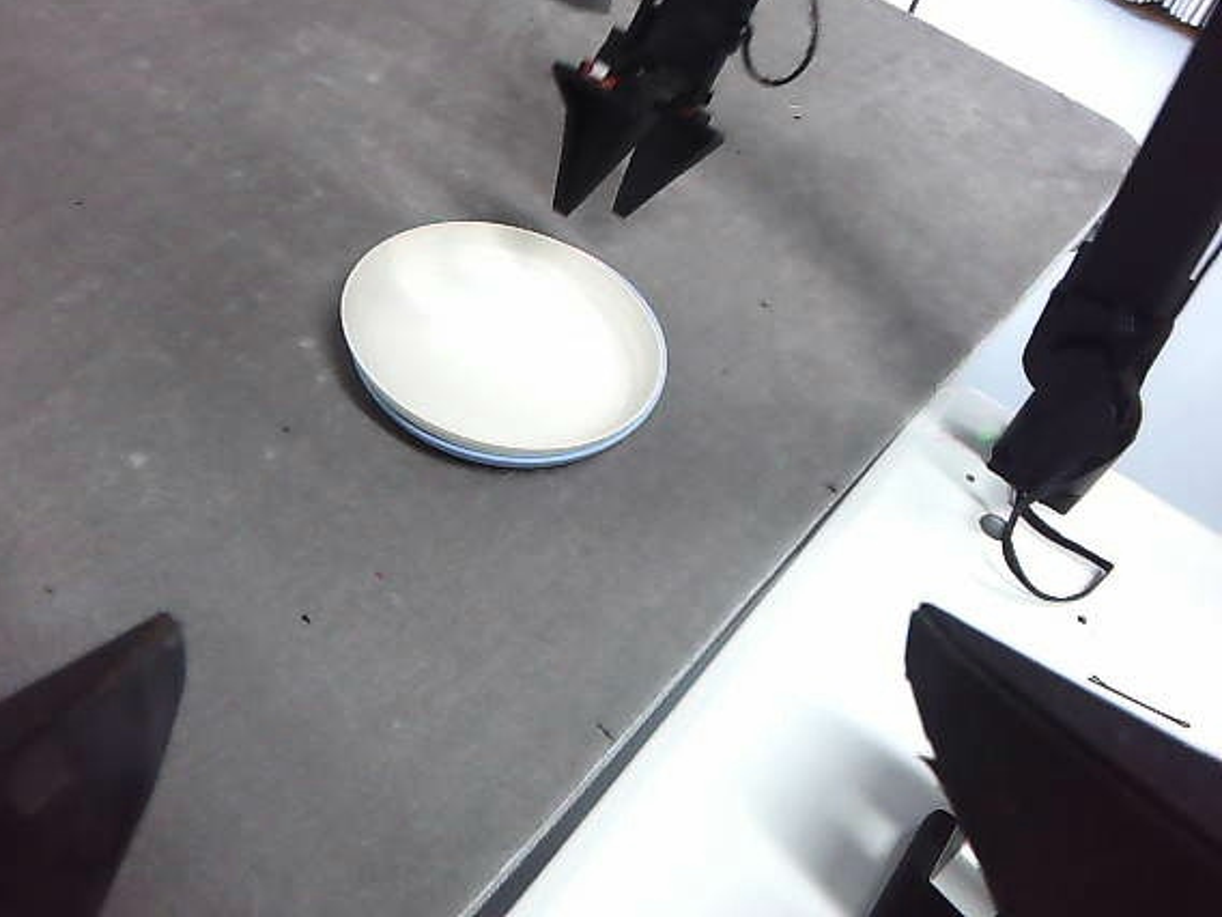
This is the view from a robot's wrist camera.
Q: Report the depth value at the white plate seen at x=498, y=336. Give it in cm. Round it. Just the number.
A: 63
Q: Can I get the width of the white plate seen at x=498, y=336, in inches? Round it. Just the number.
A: 8
